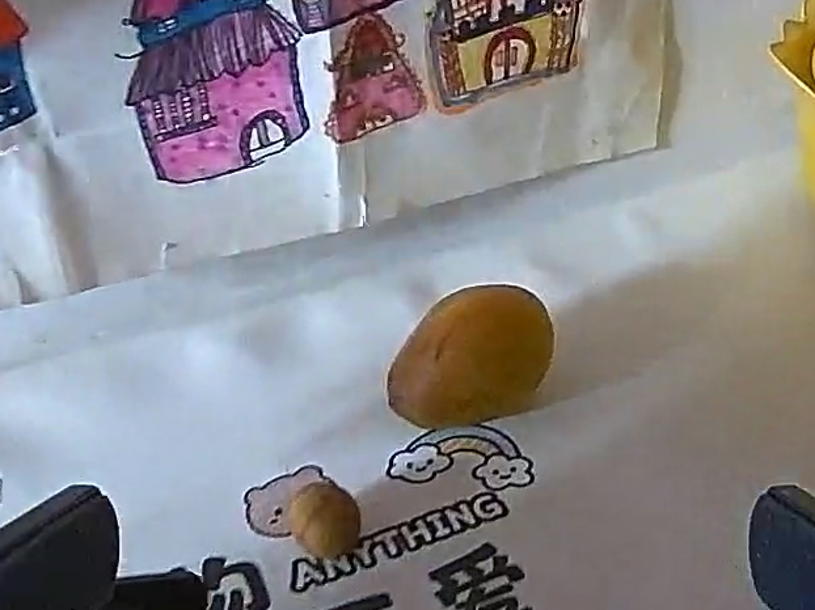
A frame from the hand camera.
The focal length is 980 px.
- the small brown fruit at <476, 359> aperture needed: 67 millimeters.
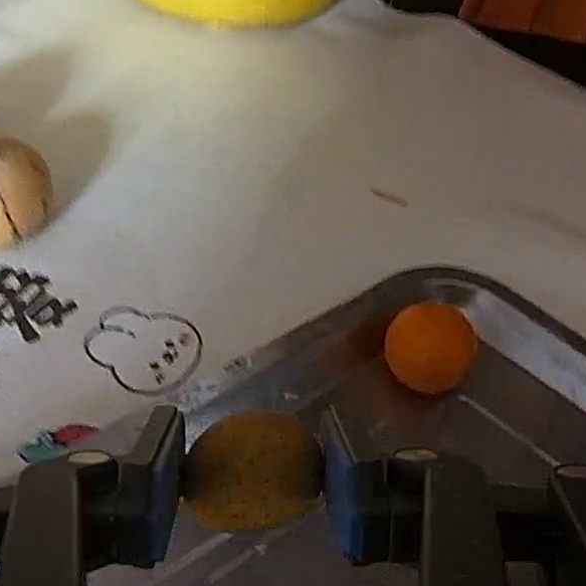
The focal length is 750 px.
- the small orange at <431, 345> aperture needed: 33 millimeters.
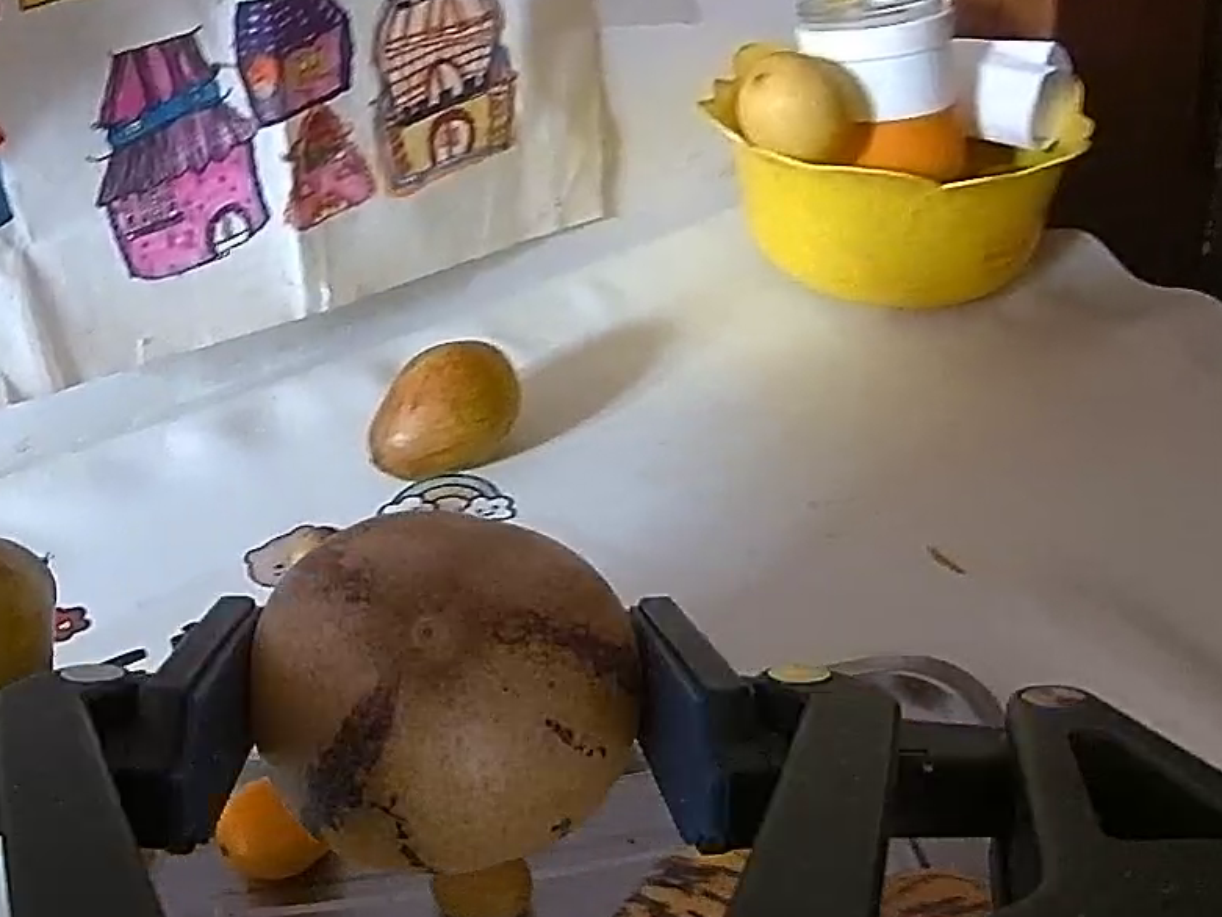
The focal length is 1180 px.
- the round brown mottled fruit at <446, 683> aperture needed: 42 millimeters.
